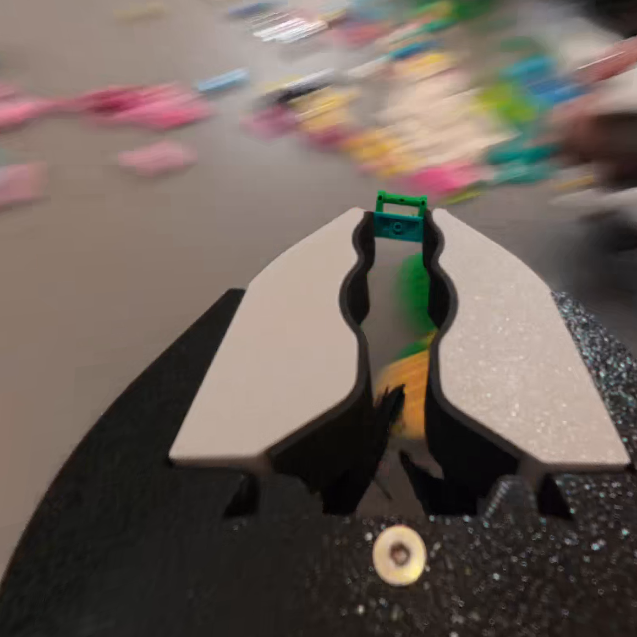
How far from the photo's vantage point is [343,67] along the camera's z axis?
0.954 feet

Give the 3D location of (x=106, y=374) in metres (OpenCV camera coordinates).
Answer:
(-0.073, 0.017, 0.180)

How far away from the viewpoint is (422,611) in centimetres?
5.0

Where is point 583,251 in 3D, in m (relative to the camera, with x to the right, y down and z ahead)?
(0.201, -0.050, 0.300)

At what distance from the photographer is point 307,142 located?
253 mm

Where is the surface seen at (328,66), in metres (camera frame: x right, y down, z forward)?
(0.008, -0.176, 0.286)

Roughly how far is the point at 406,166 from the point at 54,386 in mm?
211

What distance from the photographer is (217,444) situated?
7.2 cm

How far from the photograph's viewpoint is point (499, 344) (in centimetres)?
7.9

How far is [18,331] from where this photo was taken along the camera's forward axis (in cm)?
17.6

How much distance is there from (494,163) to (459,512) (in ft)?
0.767

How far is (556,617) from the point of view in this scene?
0.047 m

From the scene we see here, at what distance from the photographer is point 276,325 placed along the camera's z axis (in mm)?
90

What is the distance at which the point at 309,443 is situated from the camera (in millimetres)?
71
